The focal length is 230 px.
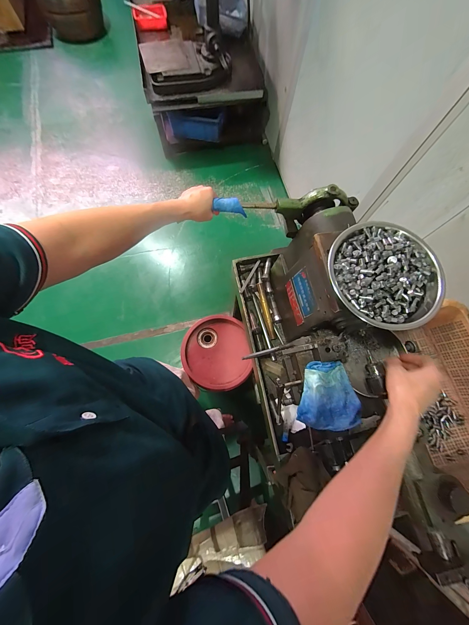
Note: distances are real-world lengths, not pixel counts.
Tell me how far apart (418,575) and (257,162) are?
6.839ft

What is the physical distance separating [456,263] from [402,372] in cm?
55.1

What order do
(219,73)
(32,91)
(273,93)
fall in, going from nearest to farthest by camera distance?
(219,73) < (273,93) < (32,91)

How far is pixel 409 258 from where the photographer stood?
34.8cm

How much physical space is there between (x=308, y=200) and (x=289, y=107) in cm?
133.2

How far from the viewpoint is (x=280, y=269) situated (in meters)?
0.662

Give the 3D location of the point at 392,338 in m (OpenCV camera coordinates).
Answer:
(0.331, 0.055, 0.492)

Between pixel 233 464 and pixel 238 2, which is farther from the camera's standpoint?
pixel 238 2

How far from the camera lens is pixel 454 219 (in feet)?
2.076

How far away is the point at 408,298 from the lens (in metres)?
0.347

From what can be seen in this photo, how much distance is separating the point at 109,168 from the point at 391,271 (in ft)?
6.412

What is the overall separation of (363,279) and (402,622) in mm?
827

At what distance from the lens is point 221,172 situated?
1.684m

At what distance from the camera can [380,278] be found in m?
0.334

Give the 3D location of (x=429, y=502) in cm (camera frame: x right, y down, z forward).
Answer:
(29.2, 28.5, 35.1)

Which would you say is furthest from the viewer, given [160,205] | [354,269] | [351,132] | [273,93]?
[273,93]

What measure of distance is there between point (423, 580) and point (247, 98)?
2163mm

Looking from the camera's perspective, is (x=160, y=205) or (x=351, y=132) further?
(x=351, y=132)

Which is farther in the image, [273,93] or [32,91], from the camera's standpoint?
[32,91]

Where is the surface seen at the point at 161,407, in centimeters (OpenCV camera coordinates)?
(-10.3, 13.3, 32.7)

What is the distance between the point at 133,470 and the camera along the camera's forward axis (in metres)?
0.189

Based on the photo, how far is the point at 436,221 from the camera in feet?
2.205

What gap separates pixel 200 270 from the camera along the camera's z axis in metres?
1.438
